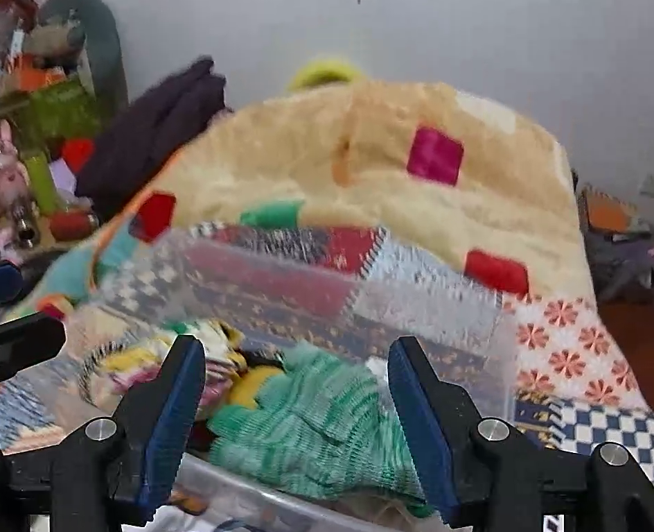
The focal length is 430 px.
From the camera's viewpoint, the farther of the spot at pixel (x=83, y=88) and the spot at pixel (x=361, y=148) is the spot at pixel (x=83, y=88).
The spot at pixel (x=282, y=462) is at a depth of 16.6cm.
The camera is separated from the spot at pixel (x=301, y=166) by 68.1cm.
